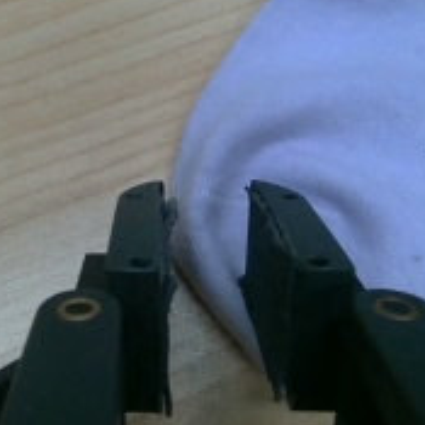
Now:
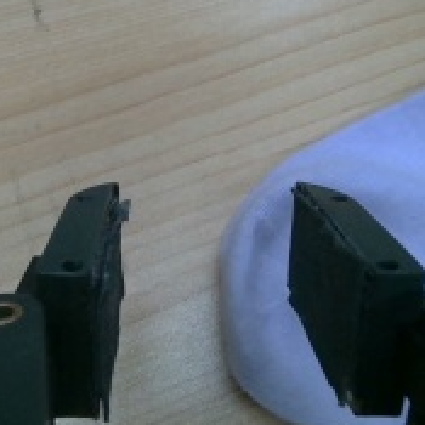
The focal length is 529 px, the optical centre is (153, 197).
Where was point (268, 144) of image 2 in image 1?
[69, 73]
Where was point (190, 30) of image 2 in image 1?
out of view
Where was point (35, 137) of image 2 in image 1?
out of view
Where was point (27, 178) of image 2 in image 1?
out of view
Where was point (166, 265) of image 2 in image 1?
out of view
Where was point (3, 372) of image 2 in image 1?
on the gripper
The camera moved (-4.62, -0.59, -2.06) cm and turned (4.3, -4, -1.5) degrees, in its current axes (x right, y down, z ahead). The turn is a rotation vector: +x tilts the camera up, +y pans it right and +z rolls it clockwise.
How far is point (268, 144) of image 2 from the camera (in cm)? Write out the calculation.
In image 1: (69, 73)
Lens distortion: small
Corrected for the turn = (69, 73) rotated by (-4.3, 4, 1.5) degrees = (110, 113)
Parallax in x = 110 - 268 = -158 px
Pixels from centre = 110 - 153 = -43 px
Depth = (focal length * move right - pixels from centre * move ahead) / parallax = (529 * (-4.62) - (-43) * (-2.06)) / (-158) = (-2443.98 - 88.58) / (-158) = -2532.56 / (-158) = 16.0 cm
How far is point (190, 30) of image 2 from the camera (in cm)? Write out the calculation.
In image 1: out of view, so can't triangulate
Depth by eye ≈ 18.2 cm
